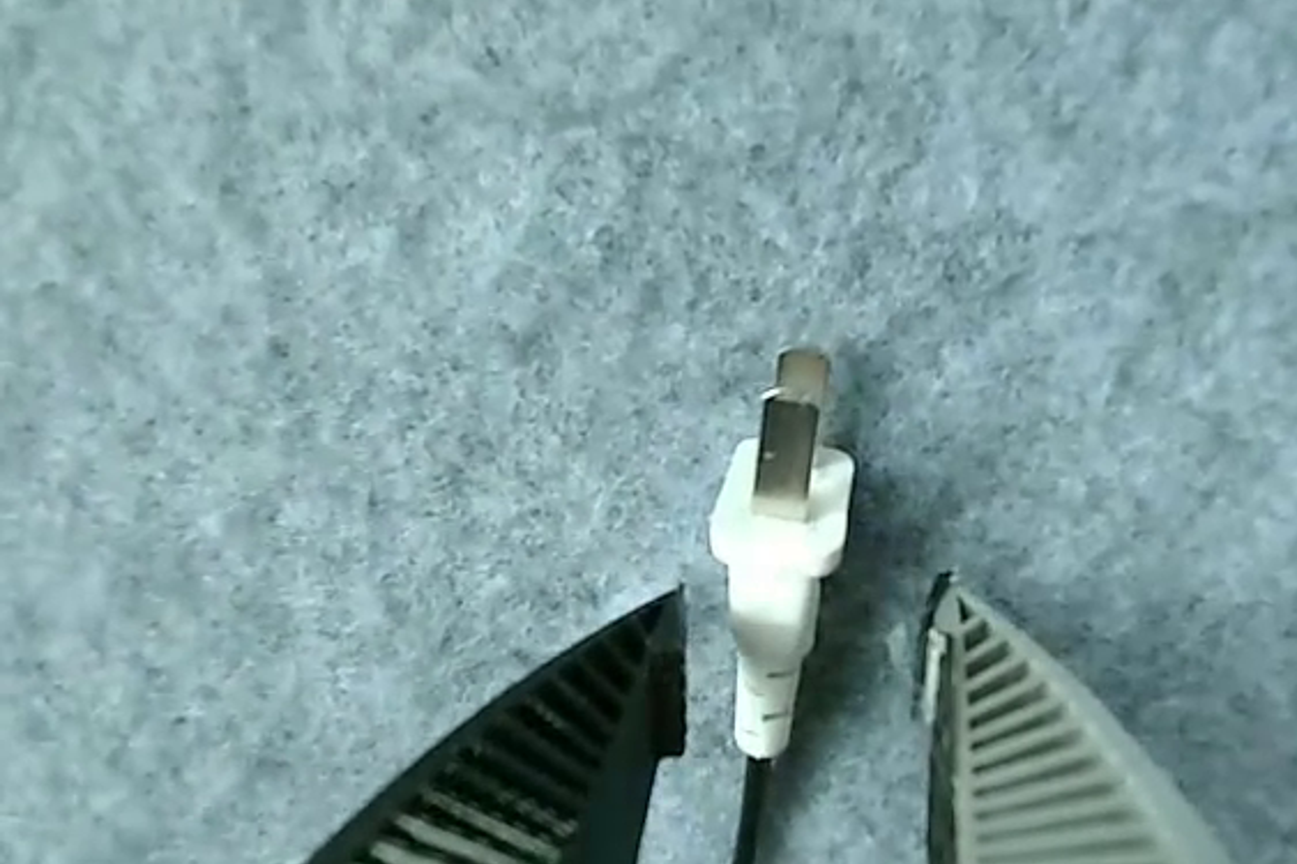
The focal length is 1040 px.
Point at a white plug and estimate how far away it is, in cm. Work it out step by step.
Location: (779, 517)
Edges: (711, 534), (833, 569)
Size in pixels = √((833 − 711)² + (569 − 534)²) = 127 px
Real size ≈ 1.4 cm
Depth = focal length × real size / size in pixels = 1040 × 1.4 / 127 = 11.5 cm
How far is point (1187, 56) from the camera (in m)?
0.109
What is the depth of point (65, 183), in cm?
13.1
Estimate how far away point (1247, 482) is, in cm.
12.4
